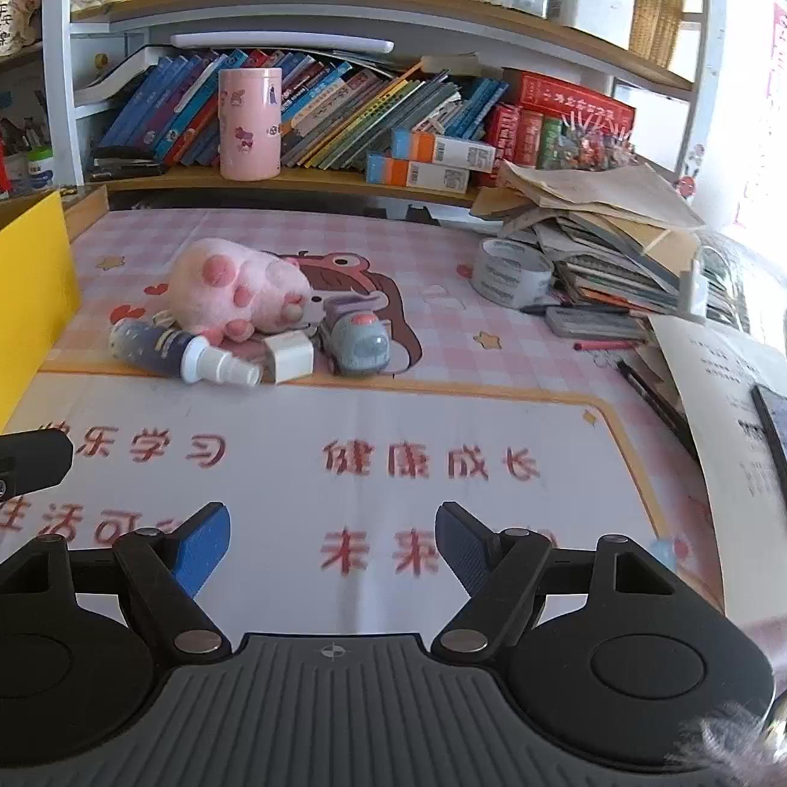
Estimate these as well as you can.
(1) Which border of the frame, left or right, lies furthest from the pink plush toy?
Solution: Right
(2) Would pulling the small white cube located at <289, 358> toward the tape roll mean dragging it to the right in the image?
Solution: Yes
(3) Would sliding the grey toy car a little leftward in the image bring it nearer to the dark spray bottle located at <164, 348>?
Solution: Yes
(4) Between the dark spray bottle located at <164, 348> and the image centre, which has the smaller pixel x-coordinate, the centre or the object?
Solution: The object
(5) Would the NumPy slice img[:, img.shape[1] // 2:] include the pink plush toy?
Solution: No
(6) Placing ten identical items end to end, which would make the longer row: ten of the small white cube located at <289, 358> or the tape roll?
Solution: The tape roll
